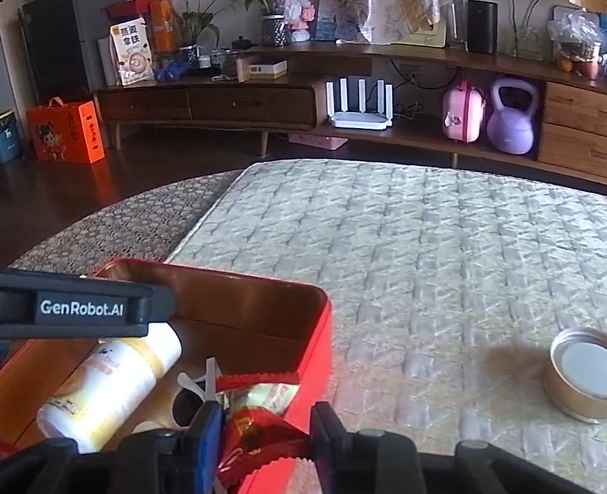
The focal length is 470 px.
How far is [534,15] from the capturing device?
1.539m

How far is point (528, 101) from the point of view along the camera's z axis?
1470 mm

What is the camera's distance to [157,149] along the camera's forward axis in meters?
2.185

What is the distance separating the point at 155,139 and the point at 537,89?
1771mm

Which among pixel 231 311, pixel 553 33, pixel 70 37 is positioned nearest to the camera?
pixel 231 311

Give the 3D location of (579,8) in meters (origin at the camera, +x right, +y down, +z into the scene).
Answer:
(1.017, -0.900, 1.369)

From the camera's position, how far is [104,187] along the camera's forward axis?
187.8 centimetres

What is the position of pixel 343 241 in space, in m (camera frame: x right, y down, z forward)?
(0.040, -0.005, 0.474)

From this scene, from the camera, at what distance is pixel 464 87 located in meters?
1.566

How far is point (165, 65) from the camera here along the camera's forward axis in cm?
213.1

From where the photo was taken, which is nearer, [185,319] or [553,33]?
[185,319]

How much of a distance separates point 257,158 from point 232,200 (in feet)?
4.701

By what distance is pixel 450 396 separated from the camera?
0.299 m

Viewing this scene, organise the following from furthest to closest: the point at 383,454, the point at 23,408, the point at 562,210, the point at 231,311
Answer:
1. the point at 562,210
2. the point at 231,311
3. the point at 23,408
4. the point at 383,454

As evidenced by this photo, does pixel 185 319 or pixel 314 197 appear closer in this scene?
pixel 185 319

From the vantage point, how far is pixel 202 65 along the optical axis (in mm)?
2042

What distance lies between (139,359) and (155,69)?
85.76 inches

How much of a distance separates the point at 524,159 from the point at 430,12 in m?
0.634

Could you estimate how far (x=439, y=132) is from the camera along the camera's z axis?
5.627 ft

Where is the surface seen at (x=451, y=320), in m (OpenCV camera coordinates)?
(0.120, 0.057, 0.365)

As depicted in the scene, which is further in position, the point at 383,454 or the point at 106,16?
the point at 106,16

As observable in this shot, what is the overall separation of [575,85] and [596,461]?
4.810 feet

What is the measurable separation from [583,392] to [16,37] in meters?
2.997
